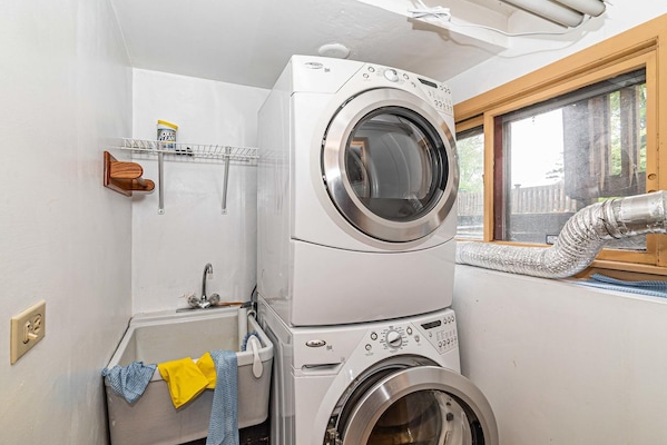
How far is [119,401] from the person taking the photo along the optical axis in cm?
117

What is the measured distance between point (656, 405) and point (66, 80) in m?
1.99

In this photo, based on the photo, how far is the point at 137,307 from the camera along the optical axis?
1852 mm

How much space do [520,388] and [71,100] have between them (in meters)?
1.97

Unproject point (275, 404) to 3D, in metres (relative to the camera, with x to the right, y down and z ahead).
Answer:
(-0.26, 0.82, 1.39)

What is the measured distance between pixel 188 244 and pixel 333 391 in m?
1.34

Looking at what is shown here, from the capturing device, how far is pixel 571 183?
1.40m

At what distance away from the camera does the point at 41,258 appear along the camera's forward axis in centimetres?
72

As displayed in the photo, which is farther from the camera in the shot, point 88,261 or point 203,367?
point 203,367

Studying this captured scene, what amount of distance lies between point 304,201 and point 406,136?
1.90 ft

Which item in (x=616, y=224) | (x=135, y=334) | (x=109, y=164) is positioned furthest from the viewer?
(x=135, y=334)

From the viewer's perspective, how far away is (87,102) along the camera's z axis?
1033 mm

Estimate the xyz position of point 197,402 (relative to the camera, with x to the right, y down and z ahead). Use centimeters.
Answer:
(-58, 76, 130)

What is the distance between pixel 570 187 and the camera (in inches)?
55.4

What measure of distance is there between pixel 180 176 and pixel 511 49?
203cm

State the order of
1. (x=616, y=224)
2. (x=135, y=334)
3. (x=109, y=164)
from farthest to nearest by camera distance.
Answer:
(x=135, y=334) → (x=109, y=164) → (x=616, y=224)

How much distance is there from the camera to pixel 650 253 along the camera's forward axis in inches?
44.6

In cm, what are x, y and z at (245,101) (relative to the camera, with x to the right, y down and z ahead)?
(-62, -85, 214)

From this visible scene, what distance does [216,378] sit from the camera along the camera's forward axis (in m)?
1.27

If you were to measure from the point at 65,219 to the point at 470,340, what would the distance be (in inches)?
68.5

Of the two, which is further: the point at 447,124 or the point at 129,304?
the point at 129,304

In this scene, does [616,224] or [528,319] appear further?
[528,319]

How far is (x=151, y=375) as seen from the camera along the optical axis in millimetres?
1205
